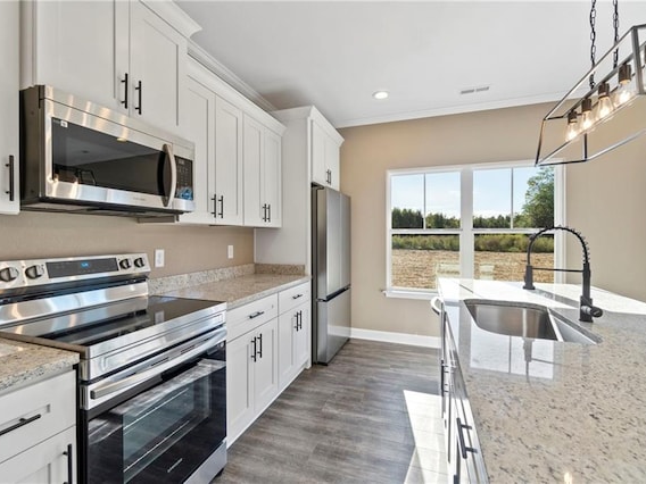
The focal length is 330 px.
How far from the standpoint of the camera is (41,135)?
120 centimetres

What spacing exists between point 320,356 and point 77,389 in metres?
2.42

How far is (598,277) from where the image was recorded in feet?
11.0

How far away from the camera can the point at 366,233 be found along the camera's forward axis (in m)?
4.15

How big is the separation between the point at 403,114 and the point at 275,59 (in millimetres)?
1802

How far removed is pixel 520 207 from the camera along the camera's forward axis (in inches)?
143

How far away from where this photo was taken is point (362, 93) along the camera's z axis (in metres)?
3.31

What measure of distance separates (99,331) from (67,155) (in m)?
0.72

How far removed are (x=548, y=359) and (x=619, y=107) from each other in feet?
3.75

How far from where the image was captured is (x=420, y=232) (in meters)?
3.99

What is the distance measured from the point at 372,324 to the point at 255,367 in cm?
222

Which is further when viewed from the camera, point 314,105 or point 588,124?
point 314,105

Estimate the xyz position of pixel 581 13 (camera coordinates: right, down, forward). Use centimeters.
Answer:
(166, -147, 213)

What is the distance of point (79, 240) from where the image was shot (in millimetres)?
1696

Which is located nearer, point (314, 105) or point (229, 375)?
point (229, 375)

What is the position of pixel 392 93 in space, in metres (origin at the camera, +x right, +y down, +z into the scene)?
(0.70, -1.50, 3.32)

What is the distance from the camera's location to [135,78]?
161 centimetres

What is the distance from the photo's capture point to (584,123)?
1.71 meters

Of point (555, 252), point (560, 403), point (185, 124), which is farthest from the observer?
point (555, 252)

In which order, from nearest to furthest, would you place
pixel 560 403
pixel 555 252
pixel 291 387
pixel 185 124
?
pixel 560 403 < pixel 185 124 < pixel 291 387 < pixel 555 252

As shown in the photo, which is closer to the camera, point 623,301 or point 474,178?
point 623,301

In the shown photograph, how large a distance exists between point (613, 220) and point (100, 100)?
4316mm

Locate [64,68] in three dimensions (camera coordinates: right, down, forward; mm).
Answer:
(-1042, -697, 1300)
